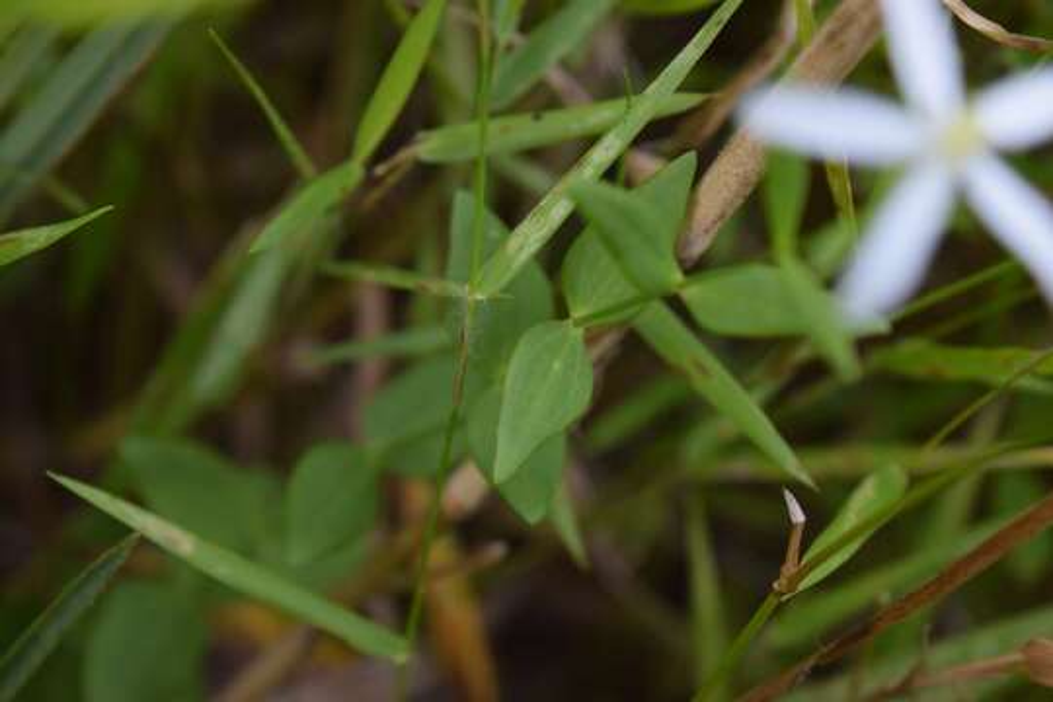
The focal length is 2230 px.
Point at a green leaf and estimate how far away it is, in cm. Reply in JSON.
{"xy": [246, 576], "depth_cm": 18.0}
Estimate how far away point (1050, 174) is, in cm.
22.7
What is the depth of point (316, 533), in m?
0.20
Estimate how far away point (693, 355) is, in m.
0.17
